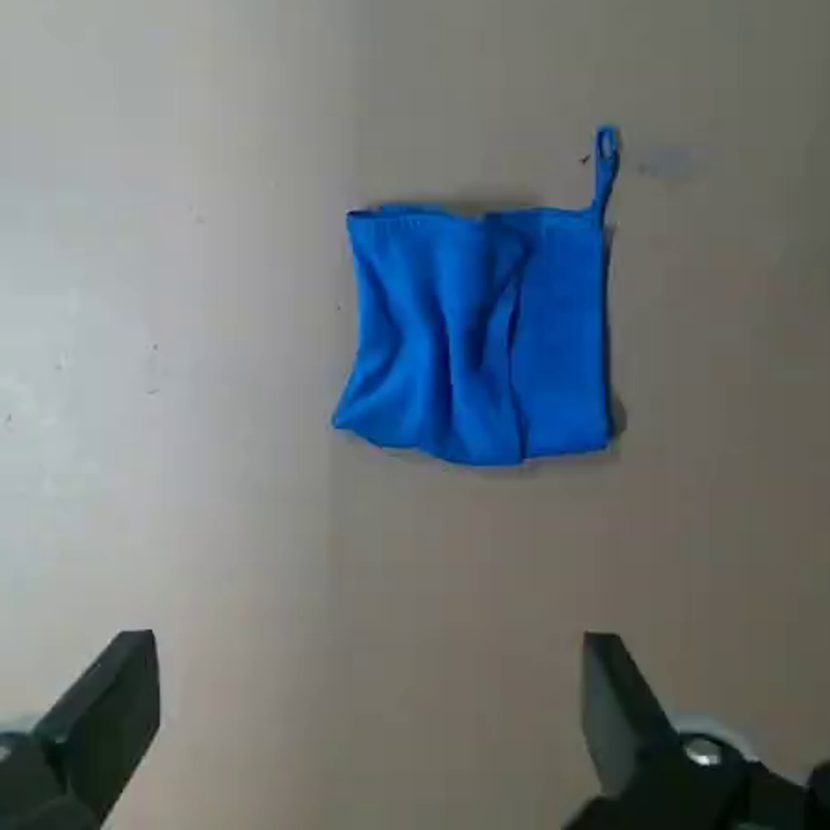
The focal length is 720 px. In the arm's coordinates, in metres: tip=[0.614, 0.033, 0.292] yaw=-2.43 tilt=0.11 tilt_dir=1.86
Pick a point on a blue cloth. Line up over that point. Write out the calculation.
Blue cloth: pixel (479, 364)
Going straight down, the gripper lands at: (421, 383)
Offset right in the image ≈ 0.034 m
Offset up in the image ≈ 0.010 m
Image right, in the arm's axes = (cos(yaw), sin(yaw)) = (cos(-2.43), sin(-2.43)) = (-0.757, -0.653)
Image up, in the arm's axes = (-sin(yaw), cos(yaw)) = (0.653, -0.757)
Move = offset right × image right + offset up × image up = 0.034 × (-0.757, -0.653) + 0.010 × (0.653, -0.757) = (-0.019, -0.030) m
Goal = tip + move = (0.614, 0.033) + (-0.019, -0.030) = (0.595, 0.003) m
Length of the move = √((-0.019)² + (-0.030)²) = 0.036 m
Lined up before moving (within 0.02 m)? 0.036 ≥ 0.02, so no
